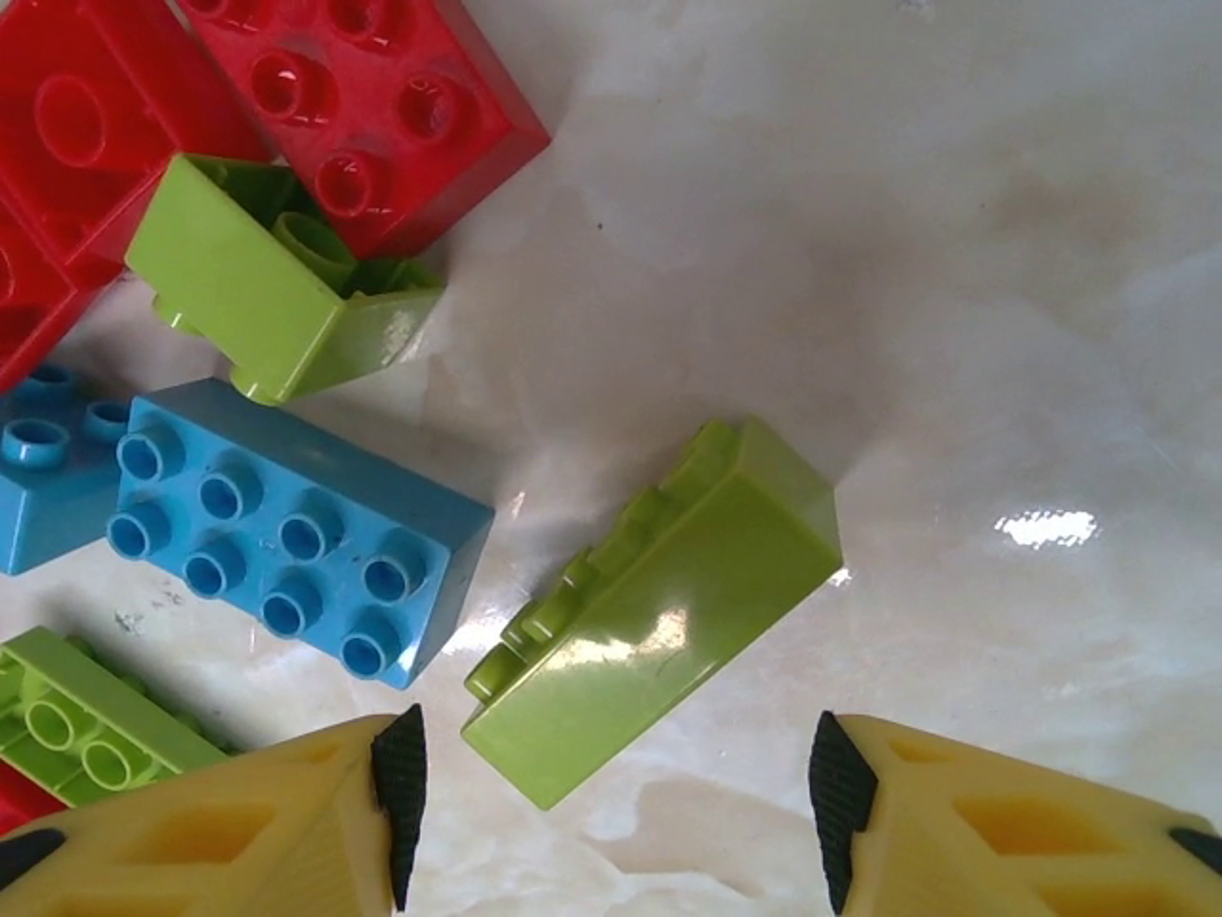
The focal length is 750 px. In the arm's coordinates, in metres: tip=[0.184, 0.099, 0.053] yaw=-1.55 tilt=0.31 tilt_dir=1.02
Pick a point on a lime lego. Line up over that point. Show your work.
Lime lego: pixel (659, 612)
Spot straight below the gripper: (644, 678)
Error right in the picture ≈ 0.002 m
Error up in the picture ≈ 0.012 m
Picture right, in the arm's axes = (cos(yaw), sin(yaw)) = (cos(-1.55), sin(-1.55)) = (0.021, -1.000)
Picture up, in the arm's axes = (-sin(yaw), cos(yaw)) = (1.000, 0.021)
Move = error right * picture right + error up * picture up = 0.002 * (0.021, -1.000) + 0.012 * (1.000, 0.021) = (0.012, -0.002) m
New position = tip + move = (0.184, 0.099) + (0.012, -0.002) = (0.196, 0.097) m
Distance to move = sqrt(0.012^2 + (-0.002)^2) = 0.012 m
Lined up already (within 0.02 m)? 0.012 < 0.02, so yes
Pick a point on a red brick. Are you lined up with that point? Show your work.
Red brick: pixel (363, 106)
Spot straight below the gripper: (644, 678)
Error right in the picture ≈ -0.042 m
Error up in the picture ≈ 0.080 m
Picture right, in the arm's axes = (cos(yaw), sin(yaw)) = (cos(-1.55), sin(-1.55)) = (0.021, -1.000)
Picture up, in the arm's axes = (-sin(yaw), cos(yaw)) = (1.000, 0.021)
Move = error right * picture right + error up * picture up = -0.042 * (0.021, -1.000) + 0.080 * (1.000, 0.021) = (0.079, 0.044) m
New position = tip + move = (0.184, 0.099) + (0.079, 0.044) = (0.263, 0.143) m
Distance to move = sqrt(0.079^2 + 0.044^2) = 0.090 m
Lined up (within 0.02 m)? 0.090 >= 0.02, so no
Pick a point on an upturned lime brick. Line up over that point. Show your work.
Upturned lime brick: pixel (268, 287)
Spot straight below the gripper: (644, 678)
Error right in the picture ≈ -0.054 m
Error up in the picture ≈ 0.055 m
Picture right, in the arm's axes = (cos(yaw), sin(yaw)) = (cos(-1.55), sin(-1.55)) = (0.021, -1.000)
Picture up, in the arm's axes = (-sin(yaw), cos(yaw)) = (1.000, 0.021)
Move = error right * picture right + error up * picture up = -0.054 * (0.021, -1.000) + 0.055 * (1.000, 0.021) = (0.054, 0.055) m
New position = tip + move = (0.184, 0.099) + (0.054, 0.055) = (0.238, 0.154) m
Distance to move = sqrt(0.054^2 + 0.055^2) = 0.077 m
Lined up already (within 0.02 m)? 0.077 >= 0.02, so no
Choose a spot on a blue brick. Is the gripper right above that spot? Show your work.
Blue brick: pixel (296, 545)
Spot straight below the gripper: (644, 678)
Error right in the picture ≈ -0.062 m
Error up in the picture ≈ 0.012 m
Picture right, in the arm's axes = (cos(yaw), sin(yaw)) = (cos(-1.55), sin(-1.55)) = (0.021, -1.000)
Picture up, in the arm's axes = (-sin(yaw), cos(yaw)) = (1.000, 0.021)
Move = error right * picture right + error up * picture up = -0.062 * (0.021, -1.000) + 0.012 * (1.000, 0.021) = (0.011, 0.062) m
New position = tip + move = (0.184, 0.099) + (0.011, 0.062) = (0.195, 0.161) m
Distance to move = sqrt(0.011^2 + 0.062^2) = 0.063 m
Lined up (within 0.02 m)? 0.063 >= 0.02, so no
